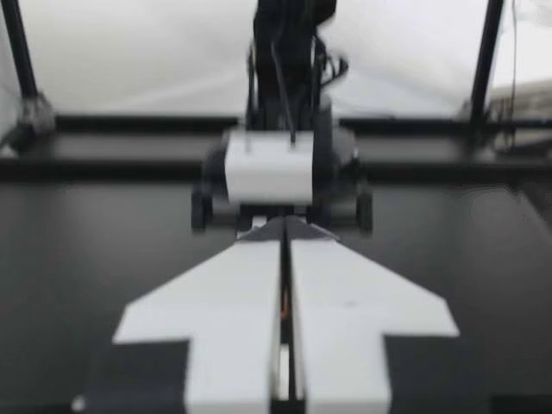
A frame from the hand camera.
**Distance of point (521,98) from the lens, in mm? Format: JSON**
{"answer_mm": 1058}

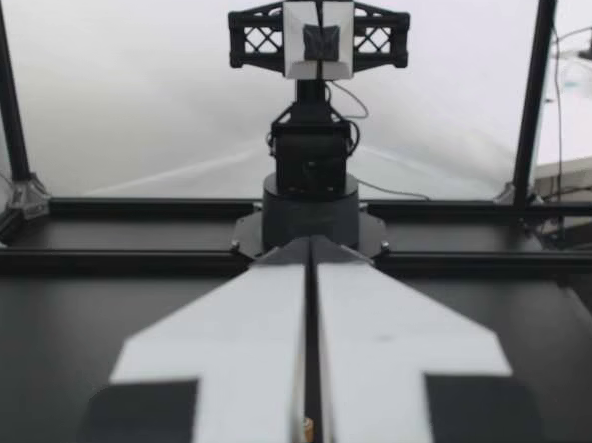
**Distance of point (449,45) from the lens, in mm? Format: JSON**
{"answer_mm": 883}

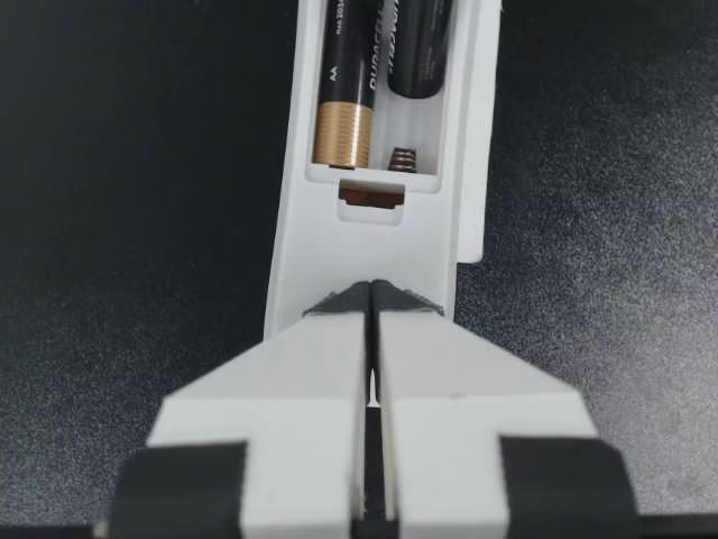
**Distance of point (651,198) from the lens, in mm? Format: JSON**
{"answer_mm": 200}

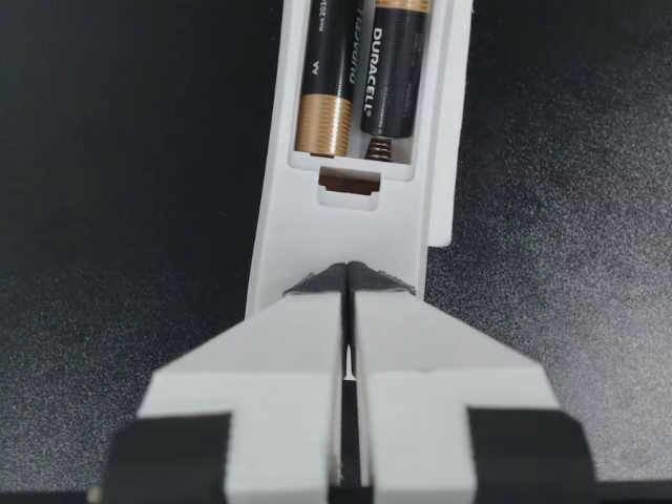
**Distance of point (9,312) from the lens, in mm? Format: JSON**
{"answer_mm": 196}

